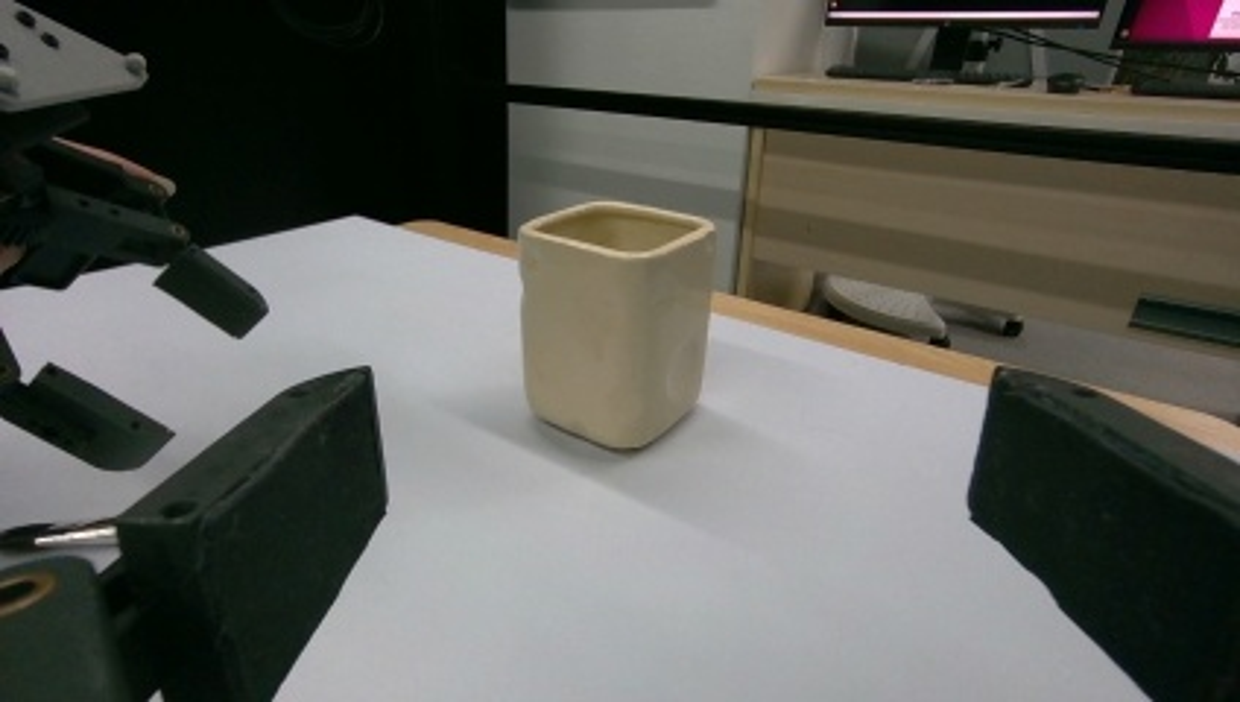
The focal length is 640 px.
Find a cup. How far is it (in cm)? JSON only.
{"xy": [615, 326], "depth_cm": 28.6}
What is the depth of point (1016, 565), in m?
0.257
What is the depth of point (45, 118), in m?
0.210
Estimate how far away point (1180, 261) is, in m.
1.123
